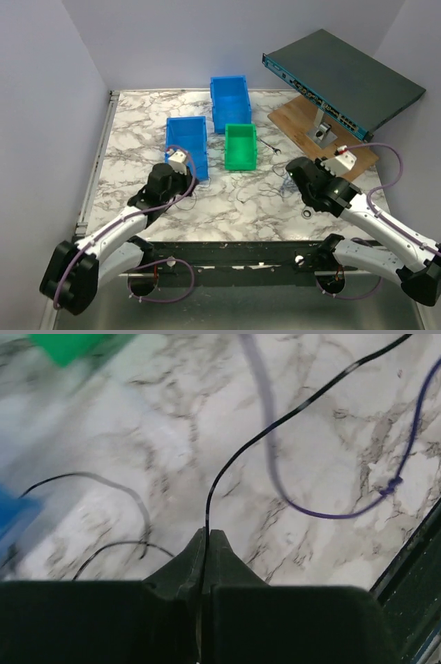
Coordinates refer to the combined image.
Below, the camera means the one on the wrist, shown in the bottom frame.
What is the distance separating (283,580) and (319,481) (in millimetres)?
83

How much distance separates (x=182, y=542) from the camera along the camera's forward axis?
19.2cm

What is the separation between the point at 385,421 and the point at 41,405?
0.840 feet

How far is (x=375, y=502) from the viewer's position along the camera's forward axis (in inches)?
8.94

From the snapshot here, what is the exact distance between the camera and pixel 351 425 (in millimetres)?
220

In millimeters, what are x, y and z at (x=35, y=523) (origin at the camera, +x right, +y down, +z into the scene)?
(-117, 16, 172)

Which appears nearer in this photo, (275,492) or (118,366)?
(118,366)

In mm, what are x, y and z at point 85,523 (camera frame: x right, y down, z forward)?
(-87, 16, 178)

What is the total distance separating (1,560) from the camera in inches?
6.58

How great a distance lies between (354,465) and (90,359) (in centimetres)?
20.8

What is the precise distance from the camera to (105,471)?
18.0cm

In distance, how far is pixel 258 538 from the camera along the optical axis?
0.205 metres

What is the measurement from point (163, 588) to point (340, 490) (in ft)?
0.619

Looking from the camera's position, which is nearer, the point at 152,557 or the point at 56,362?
the point at 56,362

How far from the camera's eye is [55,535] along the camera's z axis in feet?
0.570

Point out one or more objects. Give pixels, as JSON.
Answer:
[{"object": "purple cable", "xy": [333, 516]}, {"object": "single black cable", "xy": [277, 423]}]

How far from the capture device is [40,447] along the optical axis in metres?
0.171

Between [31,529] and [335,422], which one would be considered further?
[335,422]
